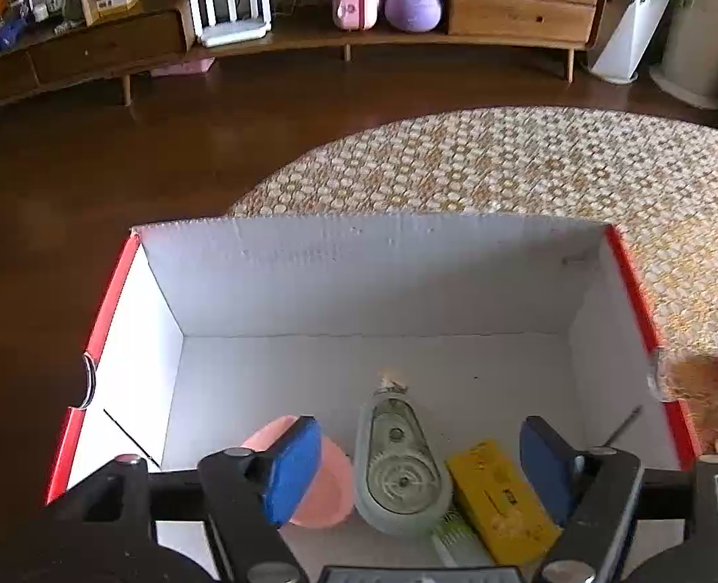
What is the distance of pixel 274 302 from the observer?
1.052ft

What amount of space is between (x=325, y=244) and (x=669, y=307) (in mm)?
280

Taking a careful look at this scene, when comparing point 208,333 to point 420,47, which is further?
point 420,47

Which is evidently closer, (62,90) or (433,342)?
(433,342)

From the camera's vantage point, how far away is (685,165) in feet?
1.573

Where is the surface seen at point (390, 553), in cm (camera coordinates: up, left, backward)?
(-14.4, -1.4, -25.1)

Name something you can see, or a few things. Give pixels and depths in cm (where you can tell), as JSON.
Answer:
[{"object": "yellow box", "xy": [505, 504], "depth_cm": 23.6}, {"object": "pale green correction-tape dispenser", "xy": [400, 464], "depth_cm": 25.2}, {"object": "pink dish", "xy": [326, 481]}]

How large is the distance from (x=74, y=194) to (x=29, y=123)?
0.667 metres

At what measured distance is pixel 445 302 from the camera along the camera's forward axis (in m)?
0.315

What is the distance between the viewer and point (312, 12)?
1589mm

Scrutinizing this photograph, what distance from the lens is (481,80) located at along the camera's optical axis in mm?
1573

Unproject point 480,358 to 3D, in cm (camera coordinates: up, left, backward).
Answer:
(-4.5, -8.1, -32.9)

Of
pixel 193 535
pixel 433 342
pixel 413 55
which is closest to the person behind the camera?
pixel 193 535

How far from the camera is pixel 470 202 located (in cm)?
43.7

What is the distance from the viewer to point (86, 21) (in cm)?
127.9

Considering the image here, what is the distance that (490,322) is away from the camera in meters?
0.328

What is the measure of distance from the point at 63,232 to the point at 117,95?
0.715 meters

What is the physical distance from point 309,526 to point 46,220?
138.8cm
